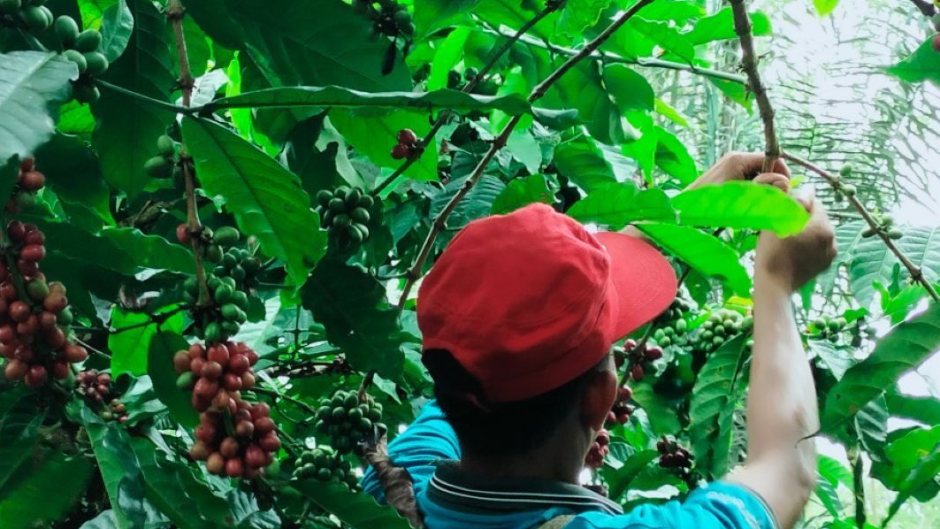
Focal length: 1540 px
Query: Is the red cap small enough across to fit a 0.4 ft opening?
Result: No.
Query: Checking: how far is the striped collar from my camera right now?
Result: About 4 ft.
